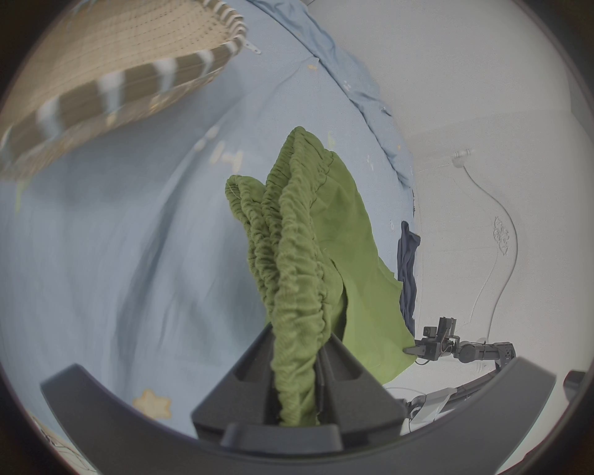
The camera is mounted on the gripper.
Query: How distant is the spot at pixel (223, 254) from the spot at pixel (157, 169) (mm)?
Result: Around 90mm
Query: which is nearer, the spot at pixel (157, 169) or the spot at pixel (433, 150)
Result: The spot at pixel (157, 169)
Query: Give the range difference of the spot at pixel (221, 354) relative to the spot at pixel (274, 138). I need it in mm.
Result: Around -66mm
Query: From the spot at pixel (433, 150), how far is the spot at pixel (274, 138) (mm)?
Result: Around 1621mm
